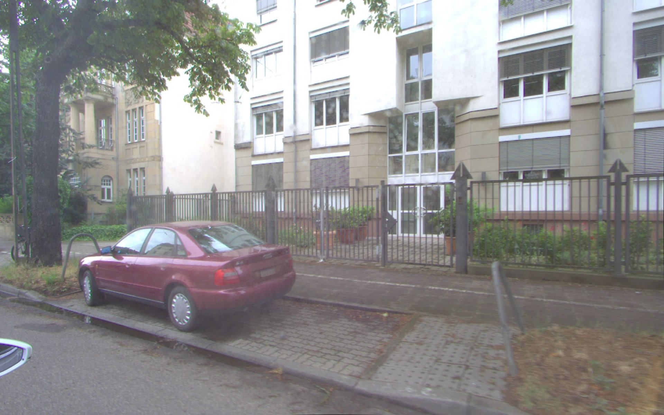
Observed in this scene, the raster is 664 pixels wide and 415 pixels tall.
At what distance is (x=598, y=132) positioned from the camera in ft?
35.7

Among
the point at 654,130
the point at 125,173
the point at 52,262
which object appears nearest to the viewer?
the point at 52,262

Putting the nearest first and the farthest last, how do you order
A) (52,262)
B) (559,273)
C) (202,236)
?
(202,236) < (559,273) < (52,262)

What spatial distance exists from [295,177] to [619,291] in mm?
13164

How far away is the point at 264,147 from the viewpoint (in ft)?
59.6

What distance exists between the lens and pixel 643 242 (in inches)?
243

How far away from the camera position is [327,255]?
30.1ft

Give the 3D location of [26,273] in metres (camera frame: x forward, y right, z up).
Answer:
(7.80, -7.02, -1.32)

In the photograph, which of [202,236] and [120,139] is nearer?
[202,236]

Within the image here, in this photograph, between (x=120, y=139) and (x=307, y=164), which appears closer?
(x=307, y=164)

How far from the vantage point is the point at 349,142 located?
1561 centimetres

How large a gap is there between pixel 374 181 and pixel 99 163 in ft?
61.4

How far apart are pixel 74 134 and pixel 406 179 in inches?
950

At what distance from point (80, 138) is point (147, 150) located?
5724 millimetres

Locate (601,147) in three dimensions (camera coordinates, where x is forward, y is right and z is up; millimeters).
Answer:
(10761, 8546, 2020)

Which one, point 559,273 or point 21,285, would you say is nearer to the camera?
point 559,273

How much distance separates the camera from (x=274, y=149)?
17.7m

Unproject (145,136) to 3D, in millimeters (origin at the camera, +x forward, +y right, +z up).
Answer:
(26238, -14457, 5773)

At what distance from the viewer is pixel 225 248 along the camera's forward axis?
4.80 metres

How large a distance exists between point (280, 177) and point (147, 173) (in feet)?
37.6

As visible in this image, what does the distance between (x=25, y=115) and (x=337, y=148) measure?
10709 mm

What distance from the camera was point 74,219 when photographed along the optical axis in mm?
23460

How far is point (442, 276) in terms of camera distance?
286 inches
